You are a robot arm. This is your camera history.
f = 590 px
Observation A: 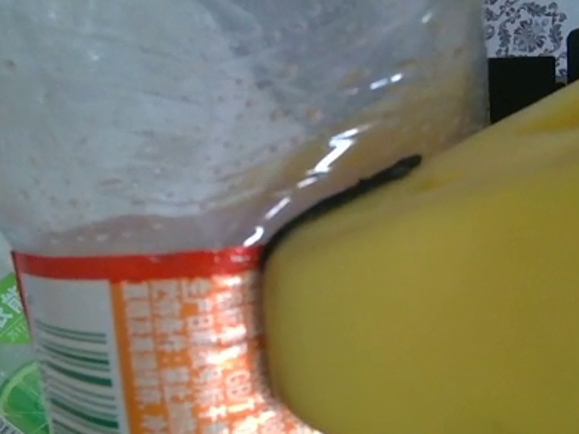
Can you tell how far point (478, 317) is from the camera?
0.038m
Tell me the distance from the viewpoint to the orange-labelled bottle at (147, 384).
0.048m
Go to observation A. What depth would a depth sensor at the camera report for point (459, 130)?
0.061m
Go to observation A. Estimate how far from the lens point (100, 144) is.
0.051m
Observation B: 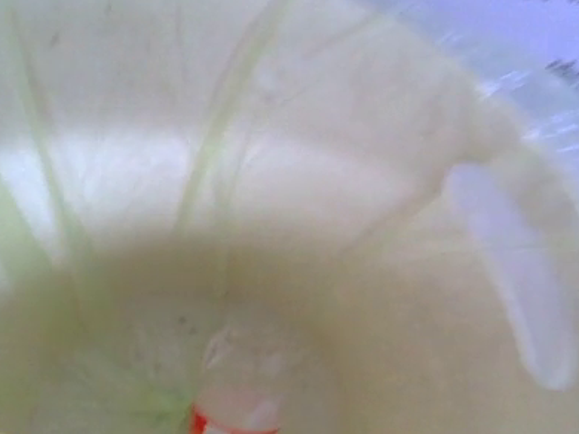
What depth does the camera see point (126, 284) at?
0.369m
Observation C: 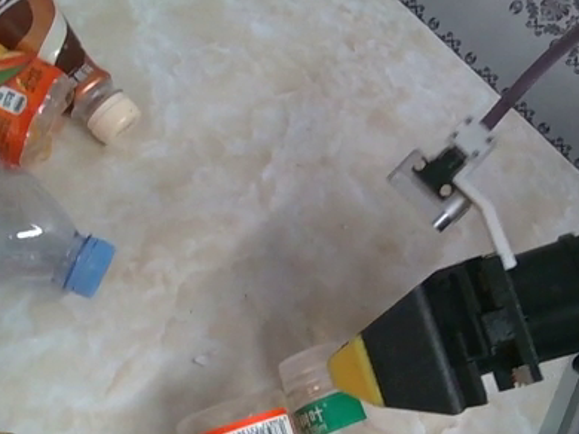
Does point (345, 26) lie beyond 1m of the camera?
no
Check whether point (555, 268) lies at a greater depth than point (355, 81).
no
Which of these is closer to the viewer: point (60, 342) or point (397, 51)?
point (60, 342)
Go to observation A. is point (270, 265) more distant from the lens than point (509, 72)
no
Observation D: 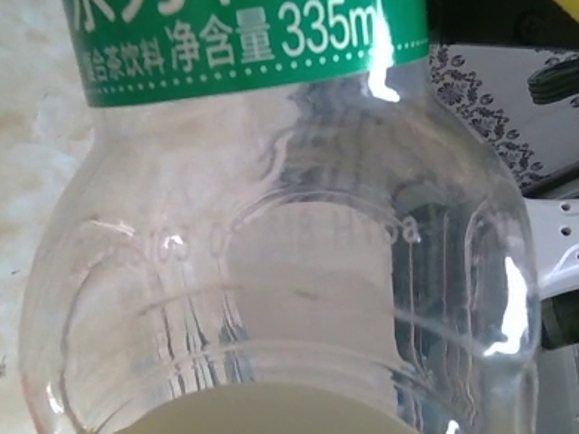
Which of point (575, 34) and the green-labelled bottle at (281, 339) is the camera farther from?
point (575, 34)
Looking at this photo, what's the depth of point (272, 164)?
0.070m
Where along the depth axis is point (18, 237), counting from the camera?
0.298m
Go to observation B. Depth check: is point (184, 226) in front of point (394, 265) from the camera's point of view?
no
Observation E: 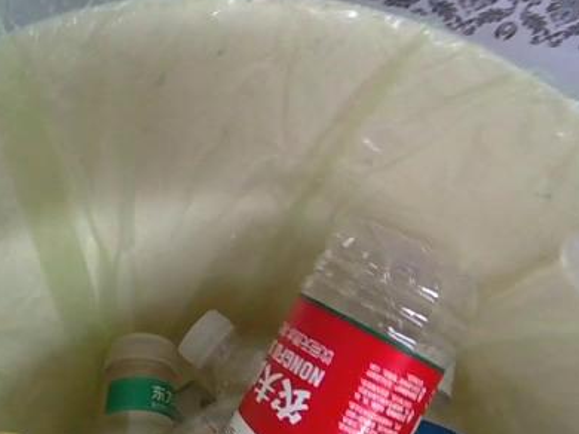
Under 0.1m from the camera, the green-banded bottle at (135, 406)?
no
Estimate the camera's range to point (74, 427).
0.310m
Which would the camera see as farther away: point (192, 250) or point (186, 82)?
point (192, 250)
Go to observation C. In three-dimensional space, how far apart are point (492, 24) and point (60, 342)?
0.563m
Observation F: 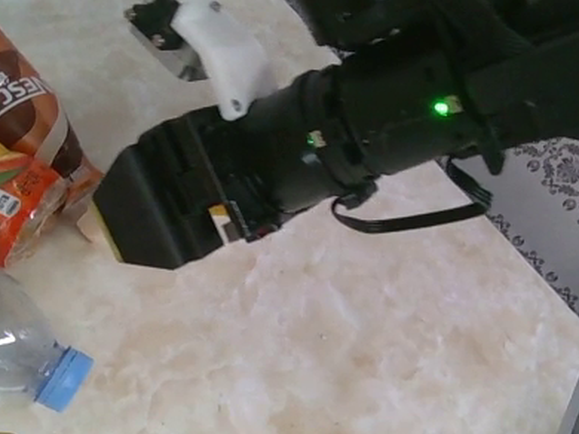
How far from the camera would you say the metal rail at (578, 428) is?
0.520m
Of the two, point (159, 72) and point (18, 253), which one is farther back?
point (159, 72)
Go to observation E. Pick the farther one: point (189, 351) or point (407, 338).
point (189, 351)
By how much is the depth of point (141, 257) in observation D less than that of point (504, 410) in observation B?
0.154m
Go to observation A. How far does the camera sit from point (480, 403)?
0.039m
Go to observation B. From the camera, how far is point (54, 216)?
0.277m
